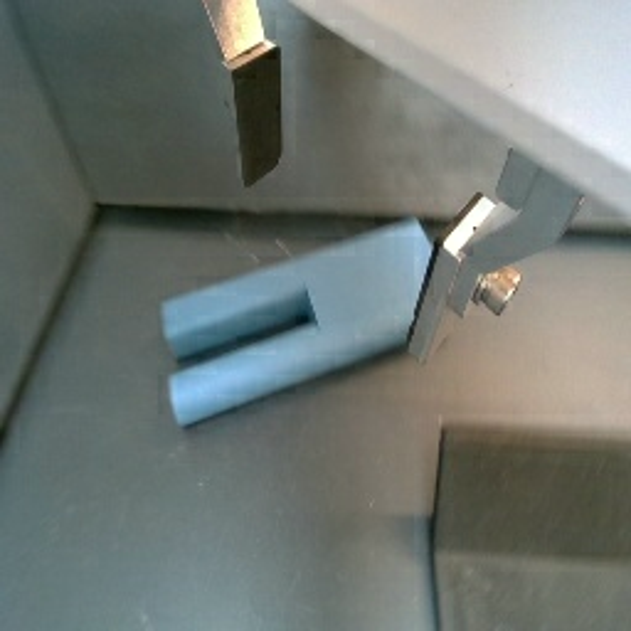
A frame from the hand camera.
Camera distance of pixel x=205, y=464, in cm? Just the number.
18.3
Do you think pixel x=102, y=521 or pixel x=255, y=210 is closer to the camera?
pixel x=102, y=521
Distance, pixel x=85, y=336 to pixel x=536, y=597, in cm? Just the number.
23.9
